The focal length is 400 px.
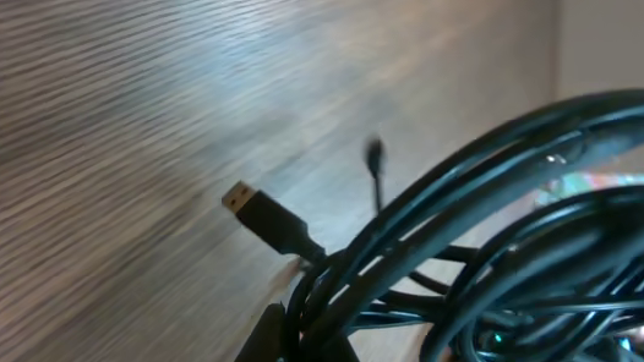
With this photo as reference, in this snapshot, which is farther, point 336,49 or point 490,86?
point 490,86

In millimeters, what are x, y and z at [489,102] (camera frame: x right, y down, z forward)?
(179, -85, 437)

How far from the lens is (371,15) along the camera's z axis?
0.775 ft

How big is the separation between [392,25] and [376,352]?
0.235 metres

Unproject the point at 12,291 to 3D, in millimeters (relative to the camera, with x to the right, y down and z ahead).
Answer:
(-89, 32, 108)

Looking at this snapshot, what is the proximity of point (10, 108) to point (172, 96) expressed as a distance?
5.0cm

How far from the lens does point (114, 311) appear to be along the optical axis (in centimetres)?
13.3

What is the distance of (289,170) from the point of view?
0.197 meters

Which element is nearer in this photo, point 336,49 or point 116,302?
point 116,302

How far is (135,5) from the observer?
126 millimetres

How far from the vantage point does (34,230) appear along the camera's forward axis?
4.36 inches

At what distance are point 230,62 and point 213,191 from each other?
5.3cm

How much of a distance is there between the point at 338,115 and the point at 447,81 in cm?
15.7

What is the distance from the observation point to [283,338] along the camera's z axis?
7.7 cm

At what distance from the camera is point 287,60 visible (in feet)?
0.607

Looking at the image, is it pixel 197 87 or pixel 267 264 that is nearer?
pixel 197 87

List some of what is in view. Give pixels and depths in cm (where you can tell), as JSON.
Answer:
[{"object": "cables", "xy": [496, 246]}, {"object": "gold-tipped USB plug", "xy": [261, 214], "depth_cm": 14.8}]

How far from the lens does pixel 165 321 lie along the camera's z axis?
150 mm
